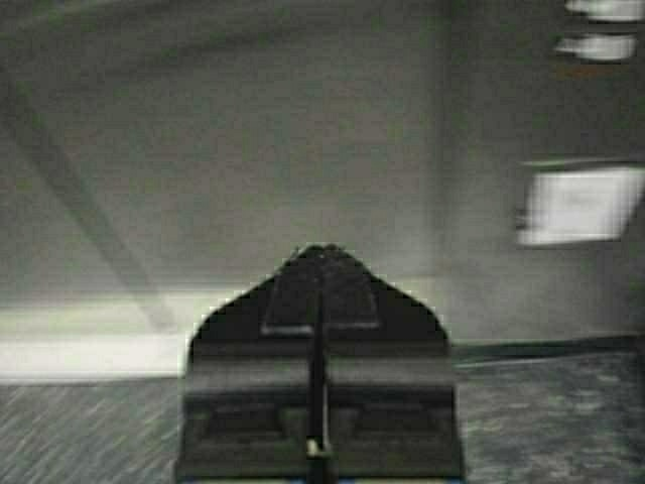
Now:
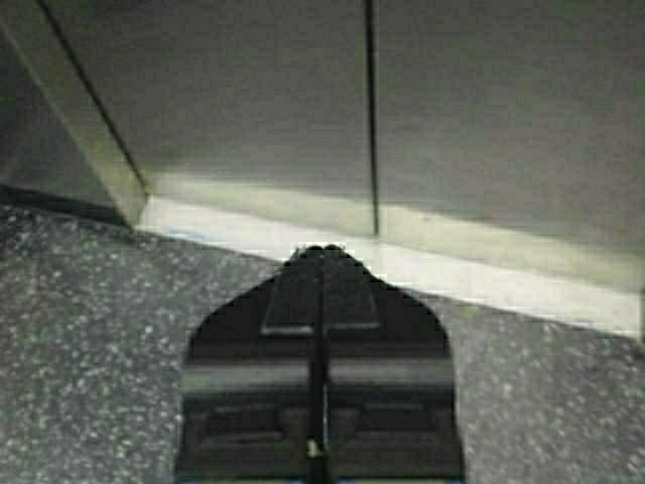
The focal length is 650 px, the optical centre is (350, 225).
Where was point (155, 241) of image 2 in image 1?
out of view
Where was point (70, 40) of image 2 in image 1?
out of view
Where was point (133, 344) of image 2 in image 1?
out of view
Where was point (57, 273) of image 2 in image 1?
out of view
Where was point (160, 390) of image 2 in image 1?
out of view
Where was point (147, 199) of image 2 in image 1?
out of view
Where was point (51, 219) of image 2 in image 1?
out of view
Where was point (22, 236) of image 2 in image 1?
out of view
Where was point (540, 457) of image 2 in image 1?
out of view
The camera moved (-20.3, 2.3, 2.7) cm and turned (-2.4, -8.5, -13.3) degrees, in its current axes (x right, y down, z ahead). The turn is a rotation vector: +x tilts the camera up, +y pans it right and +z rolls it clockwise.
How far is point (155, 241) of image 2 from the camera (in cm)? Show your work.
In image 1: out of view, so can't triangulate
Depth by eye ≈ 101.6 cm
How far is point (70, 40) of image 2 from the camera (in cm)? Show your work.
In image 1: out of view, so can't triangulate
Depth by eye ≈ 76.7 cm
